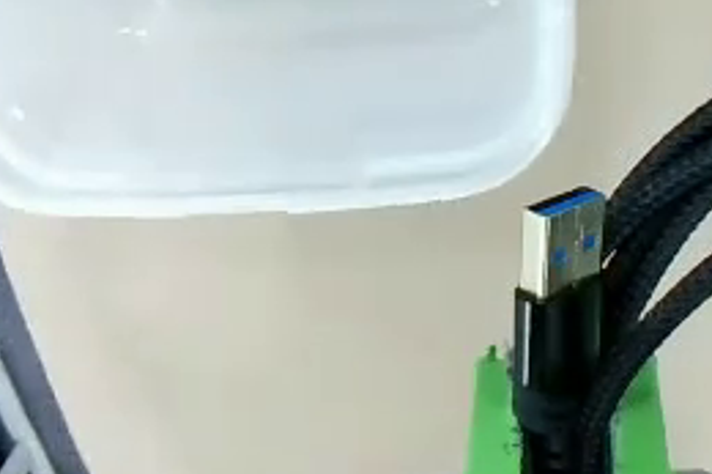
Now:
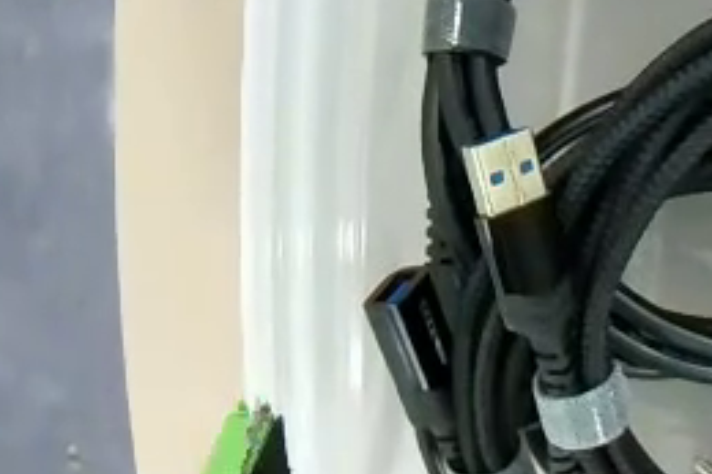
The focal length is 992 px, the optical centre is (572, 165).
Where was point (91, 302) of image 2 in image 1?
hidden
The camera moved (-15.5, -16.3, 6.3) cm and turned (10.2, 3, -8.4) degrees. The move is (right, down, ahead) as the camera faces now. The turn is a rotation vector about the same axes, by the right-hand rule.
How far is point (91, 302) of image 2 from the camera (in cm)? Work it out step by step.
Match in image 1: hidden, so can't triangulate
Depth by eye ≈ 127.9 cm
